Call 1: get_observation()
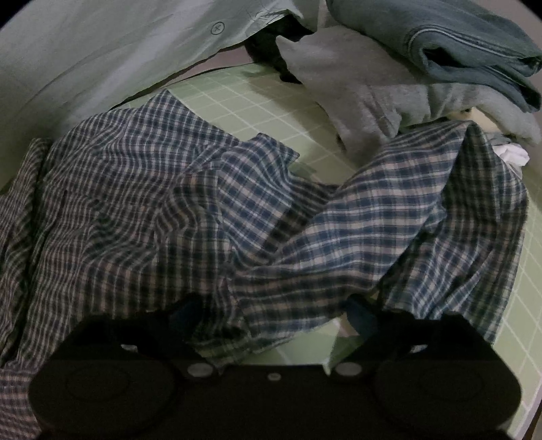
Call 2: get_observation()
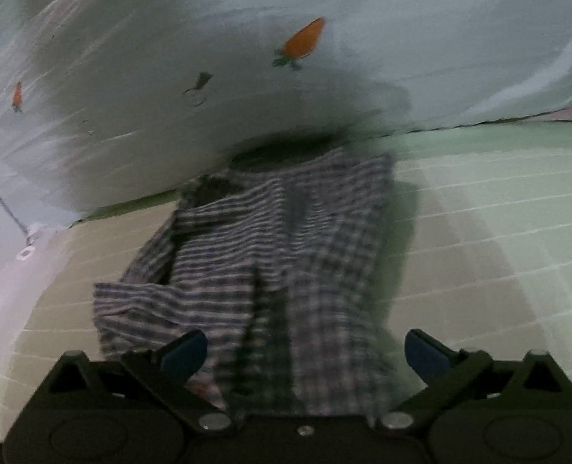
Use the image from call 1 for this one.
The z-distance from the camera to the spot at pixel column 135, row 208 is 19 centimeters.
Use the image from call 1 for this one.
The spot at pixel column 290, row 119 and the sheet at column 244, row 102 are 8 centimeters apart.
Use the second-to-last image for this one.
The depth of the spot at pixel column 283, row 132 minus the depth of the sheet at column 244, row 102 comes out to -5 centimeters.
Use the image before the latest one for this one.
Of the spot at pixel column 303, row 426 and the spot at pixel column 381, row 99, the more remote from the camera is the spot at pixel column 381, row 99.
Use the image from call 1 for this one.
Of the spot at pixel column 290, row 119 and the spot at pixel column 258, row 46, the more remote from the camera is the spot at pixel column 258, row 46.
